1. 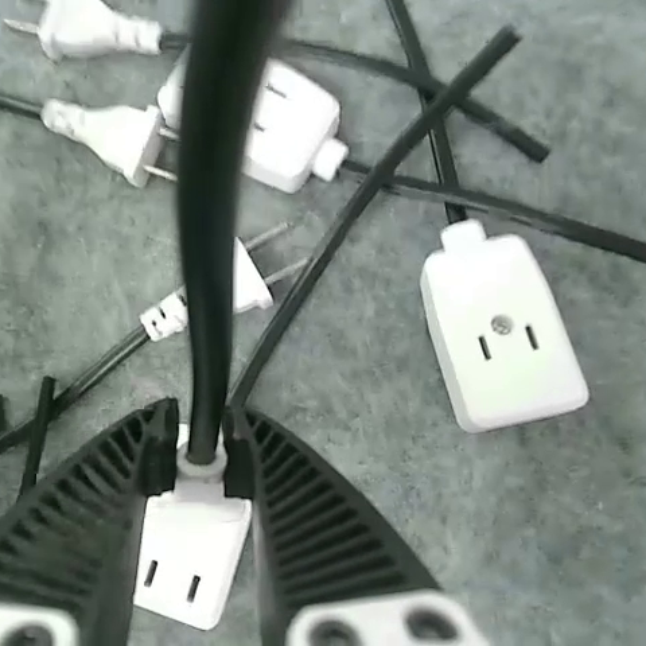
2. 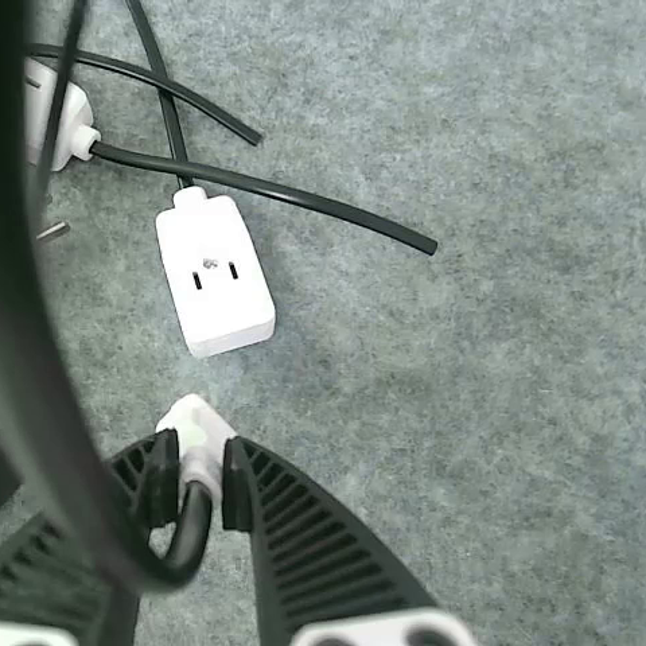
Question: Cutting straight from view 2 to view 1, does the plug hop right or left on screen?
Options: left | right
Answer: right

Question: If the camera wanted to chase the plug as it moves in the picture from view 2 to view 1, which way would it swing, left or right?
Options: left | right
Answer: right

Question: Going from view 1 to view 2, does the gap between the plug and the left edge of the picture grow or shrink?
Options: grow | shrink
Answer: shrink

